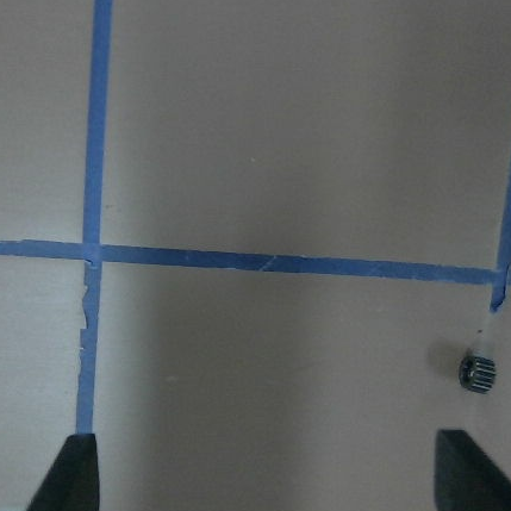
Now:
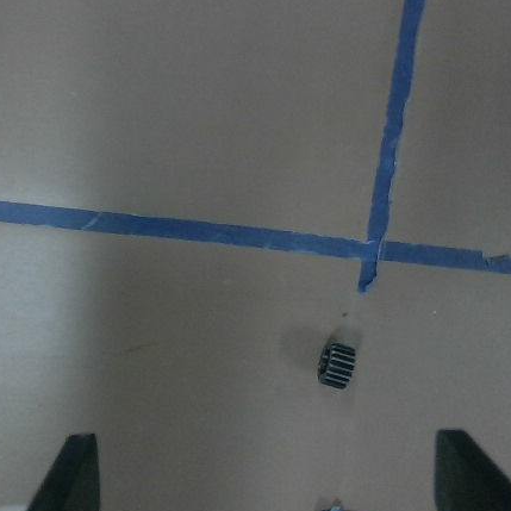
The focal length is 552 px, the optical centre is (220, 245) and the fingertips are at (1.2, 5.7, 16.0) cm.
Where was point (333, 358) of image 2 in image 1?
[478, 368]
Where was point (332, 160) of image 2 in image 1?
[467, 204]
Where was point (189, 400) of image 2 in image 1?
[352, 407]
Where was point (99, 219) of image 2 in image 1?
[274, 261]
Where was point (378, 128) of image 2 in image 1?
[504, 176]
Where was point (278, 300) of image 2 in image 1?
[424, 322]
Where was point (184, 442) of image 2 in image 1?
[348, 442]
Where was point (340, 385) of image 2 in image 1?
[482, 390]
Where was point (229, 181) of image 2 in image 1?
[381, 226]
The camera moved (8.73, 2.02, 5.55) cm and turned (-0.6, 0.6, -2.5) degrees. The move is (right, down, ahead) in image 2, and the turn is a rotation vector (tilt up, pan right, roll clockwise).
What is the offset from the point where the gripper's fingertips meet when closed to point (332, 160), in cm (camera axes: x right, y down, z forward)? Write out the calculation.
In image 1: (467, 204)
Lens distortion: small
Without the rotation = (467, 204) rotated by (0.6, -0.6, 2.5) degrees = (462, 209)
Parallax in x = 462 - 332 = 130 px
Pixels from centre = 462 - 220 = 242 px
Depth = (focal length × move right - pixels from centre × move ahead) / parallax = (552 × 8.73 - 242 × 5.55) / 130 = (4818.96 - 1343.1) / 130 = 3475.86 / 130 = 26.7 cm
Right of the camera = (x - centre x) × depth / focal length = (332 - 220) × 26.7 / 552 = 5.4 cm
Down from the camera = (y - centre y) × depth / focal length = (160 - 245) × 26.7 / 552 = -4.1 cm
Offset = (right, down, depth) - fingertips = (5.4, -4.1, 26.7) - (1.2, 5.7, 16.0) = (4.2, -9.8, 10.7) cm
Between the fingers? no
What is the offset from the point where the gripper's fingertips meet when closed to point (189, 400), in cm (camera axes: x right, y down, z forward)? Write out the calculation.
In image 1: (352, 407)
Lens distortion: small
Without the rotation = (352, 407) rotated by (0.6, -0.6, 2.5) degrees = (338, 406)
Parallax in x = 338 - 189 = 149 px
Pixels from centre = 338 - 220 = 118 px
Depth = (focal length × move right - pixels from centre × move ahead) / parallax = (552 × 8.73 - 118 × 5.55) / 149 = (4818.96 - 654.9) / 149 = 4164.06 / 149 = 27.9 cm
Right of the camera = (x - centre x) × depth / focal length = (189 - 220) × 27.9 / 552 = -1.6 cm
Down from the camera = (y - centre y) × depth / focal length = (400 - 245) × 27.9 / 552 = 7.8 cm
Offset = (right, down, depth) - fingertips = (-1.6, 7.8, 27.9) - (1.2, 5.7, 16.0) = (-2.8, 2.1, 11.9) cm
Between the fingers? no
